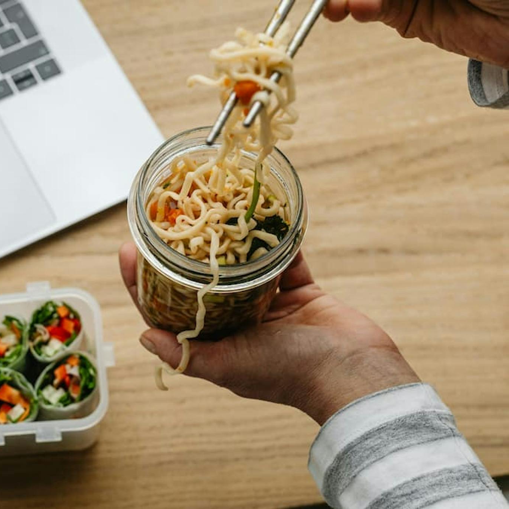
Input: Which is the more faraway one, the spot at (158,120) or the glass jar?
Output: spot at (158,120)
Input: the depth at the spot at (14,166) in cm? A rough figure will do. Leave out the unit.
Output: 76
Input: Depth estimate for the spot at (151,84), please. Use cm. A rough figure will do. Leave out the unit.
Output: 80
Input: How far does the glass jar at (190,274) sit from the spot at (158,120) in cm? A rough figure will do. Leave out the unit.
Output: 23
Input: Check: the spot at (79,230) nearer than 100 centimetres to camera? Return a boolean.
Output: True
